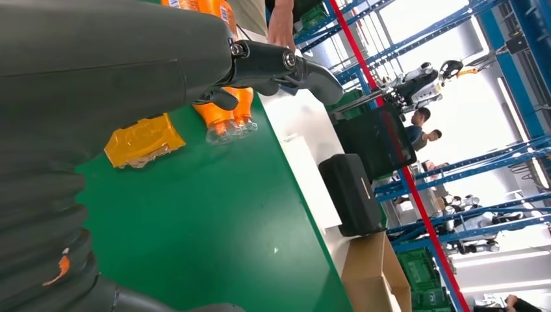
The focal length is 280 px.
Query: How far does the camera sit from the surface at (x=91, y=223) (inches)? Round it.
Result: 12 in
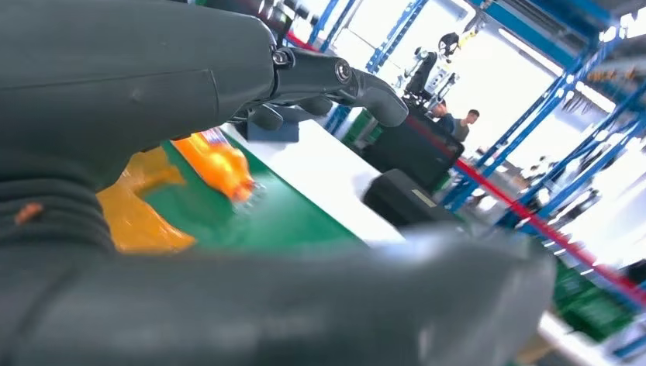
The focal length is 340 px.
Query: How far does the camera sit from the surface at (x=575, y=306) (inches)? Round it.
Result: 90 in
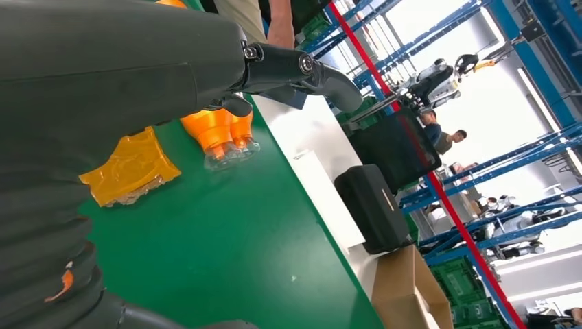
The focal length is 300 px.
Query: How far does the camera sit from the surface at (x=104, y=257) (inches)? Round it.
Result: 12 in
